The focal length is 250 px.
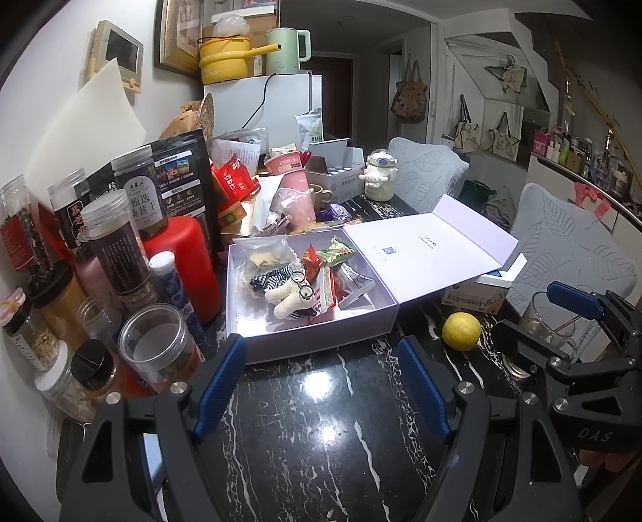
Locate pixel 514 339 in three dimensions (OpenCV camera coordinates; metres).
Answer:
(0.106, 0.037, 0.099)

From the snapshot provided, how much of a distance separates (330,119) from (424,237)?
3.767 m

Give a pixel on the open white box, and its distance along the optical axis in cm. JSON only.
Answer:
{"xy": [241, 321], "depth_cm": 35.9}

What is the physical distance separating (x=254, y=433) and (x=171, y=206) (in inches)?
13.81

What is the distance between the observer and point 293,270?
0.363 metres

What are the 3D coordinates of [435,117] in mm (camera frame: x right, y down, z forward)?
(945, -1256, 1549)

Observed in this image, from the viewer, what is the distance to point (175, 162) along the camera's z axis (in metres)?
0.320

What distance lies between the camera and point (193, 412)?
0.065m

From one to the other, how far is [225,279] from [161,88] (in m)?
0.699

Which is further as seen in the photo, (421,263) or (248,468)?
(421,263)

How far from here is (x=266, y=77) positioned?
77.2 centimetres

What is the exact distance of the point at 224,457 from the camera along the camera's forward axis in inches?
7.81

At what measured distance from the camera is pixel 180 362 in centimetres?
20.8

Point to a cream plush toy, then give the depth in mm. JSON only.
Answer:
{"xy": [291, 295], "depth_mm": 331}

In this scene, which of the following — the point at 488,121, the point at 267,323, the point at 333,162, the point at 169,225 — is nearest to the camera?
the point at 169,225

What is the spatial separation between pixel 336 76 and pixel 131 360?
4.151 meters

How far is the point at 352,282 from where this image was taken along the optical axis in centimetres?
38.0

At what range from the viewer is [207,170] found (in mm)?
369

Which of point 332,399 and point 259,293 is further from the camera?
point 259,293
